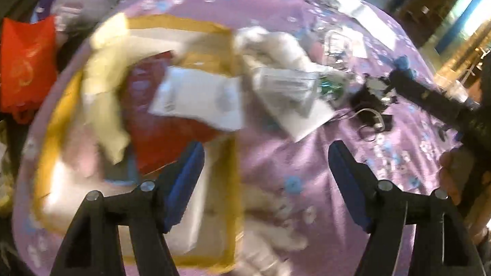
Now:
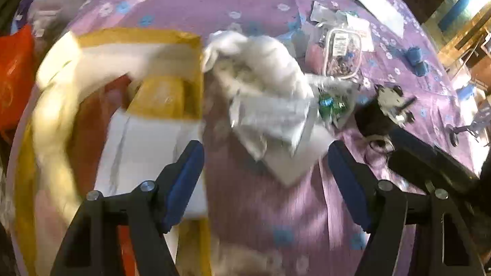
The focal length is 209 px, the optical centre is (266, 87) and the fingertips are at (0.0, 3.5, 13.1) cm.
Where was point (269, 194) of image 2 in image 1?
[281, 148]
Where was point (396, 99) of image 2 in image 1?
[382, 86]
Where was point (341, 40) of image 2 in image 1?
[337, 40]
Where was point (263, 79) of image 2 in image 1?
[278, 61]
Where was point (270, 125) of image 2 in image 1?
[284, 91]
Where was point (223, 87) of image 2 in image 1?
[248, 65]
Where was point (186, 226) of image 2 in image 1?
[218, 151]
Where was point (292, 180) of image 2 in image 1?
[300, 137]
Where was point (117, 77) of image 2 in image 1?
[160, 53]
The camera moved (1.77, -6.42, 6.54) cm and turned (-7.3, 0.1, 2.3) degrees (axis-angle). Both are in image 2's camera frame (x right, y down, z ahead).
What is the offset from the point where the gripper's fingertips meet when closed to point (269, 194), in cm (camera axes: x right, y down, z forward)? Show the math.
Match in image 1: (281, 148)
Lens distortion: too large to triangulate
Estimated depth ≈ 18.8 cm
Right of the camera ≈ 0.3 cm
Down from the camera ≈ 10.5 cm
Offset = (right, down, depth) − fingertips = (0.3, 10.5, 18.8) − (0.0, 3.5, 13.1) = (0.3, 7.0, 5.7) cm
Between the fingers? no
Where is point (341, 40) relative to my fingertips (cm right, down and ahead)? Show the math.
Match in image 1: (337, 40)
Lens distortion: small
With the camera's turn undone = (337, 40) rotated by (7.3, -0.1, -2.3) degrees = (337, 8)
Shift in y = 8 − 40 = -32 px
Pixels from centre = 8 − 87 = -79 px
Depth = (focal length × move down − pixels from centre × move ahead) / shift = (209 × (-6.42) − (-79) × 6.54) / (-32) = (-1341.78 − (-516.66)) / (-32) = -825.12 / (-32) = 25.8 cm
Right of the camera ≈ 9.9 cm
Down from the camera ≈ -6.2 cm
Offset = (right, down, depth) − fingertips = (9.9, -6.2, 25.8) − (0.0, 3.5, 13.1) = (9.9, -9.7, 12.7) cm
Between the fingers? no
